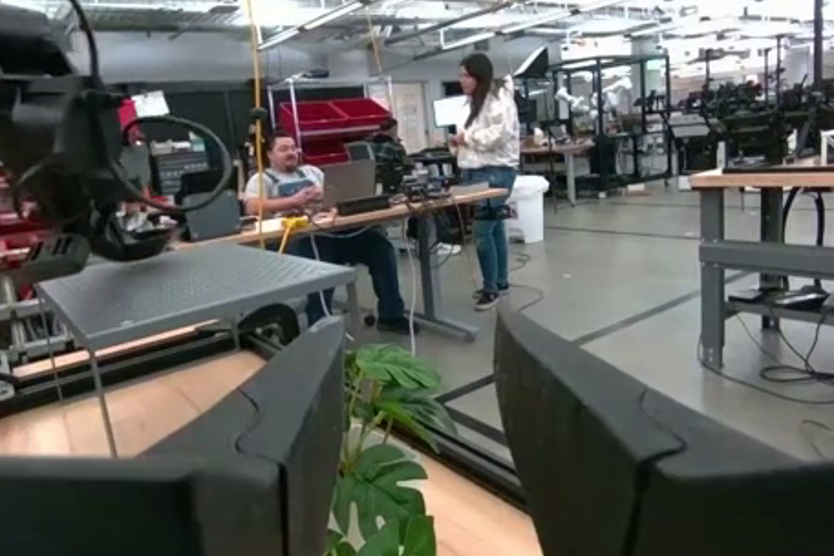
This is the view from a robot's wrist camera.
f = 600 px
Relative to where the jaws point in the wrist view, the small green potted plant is 0.205 meters down.
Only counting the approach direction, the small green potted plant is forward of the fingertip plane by 0.146 meters.
